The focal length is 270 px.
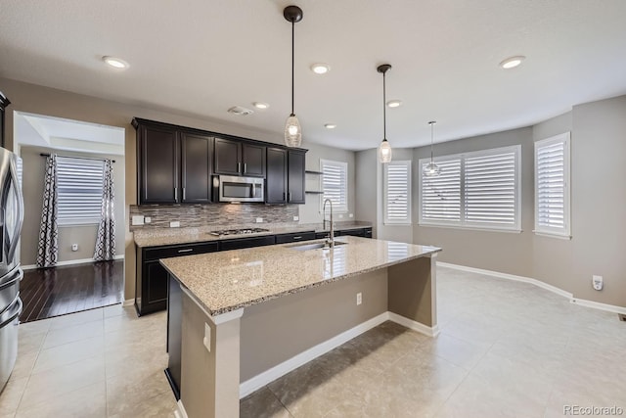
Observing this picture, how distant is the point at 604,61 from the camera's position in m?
2.38

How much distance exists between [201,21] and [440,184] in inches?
198

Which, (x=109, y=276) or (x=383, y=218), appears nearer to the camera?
(x=109, y=276)

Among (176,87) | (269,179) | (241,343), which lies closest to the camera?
(241,343)

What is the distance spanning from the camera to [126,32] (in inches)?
77.1

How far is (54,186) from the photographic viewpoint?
5.29 meters

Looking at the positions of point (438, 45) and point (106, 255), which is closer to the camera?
point (438, 45)

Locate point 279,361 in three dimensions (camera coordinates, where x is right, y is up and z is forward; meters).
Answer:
(-0.26, -1.19, 2.09)

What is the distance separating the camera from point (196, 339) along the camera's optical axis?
1.47 meters

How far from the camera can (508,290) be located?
4.06m

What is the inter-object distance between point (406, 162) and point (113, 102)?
5.21 meters

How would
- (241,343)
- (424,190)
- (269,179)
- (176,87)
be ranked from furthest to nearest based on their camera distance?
(424,190)
(269,179)
(176,87)
(241,343)

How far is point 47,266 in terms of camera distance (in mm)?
5266

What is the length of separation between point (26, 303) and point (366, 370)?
4.31m

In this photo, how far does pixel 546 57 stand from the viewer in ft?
7.50

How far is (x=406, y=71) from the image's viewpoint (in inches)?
99.8

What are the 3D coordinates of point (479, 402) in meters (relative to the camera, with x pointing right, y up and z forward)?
(1.13, -1.32, 1.82)

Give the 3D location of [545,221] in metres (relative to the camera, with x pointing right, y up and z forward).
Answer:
(3.58, -0.20, 4.12)

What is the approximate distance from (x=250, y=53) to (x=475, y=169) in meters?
4.51

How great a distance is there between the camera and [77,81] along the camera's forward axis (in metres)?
2.75

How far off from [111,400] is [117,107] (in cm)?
314

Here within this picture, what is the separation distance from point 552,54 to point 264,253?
2.98 m

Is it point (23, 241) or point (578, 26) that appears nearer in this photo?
point (578, 26)
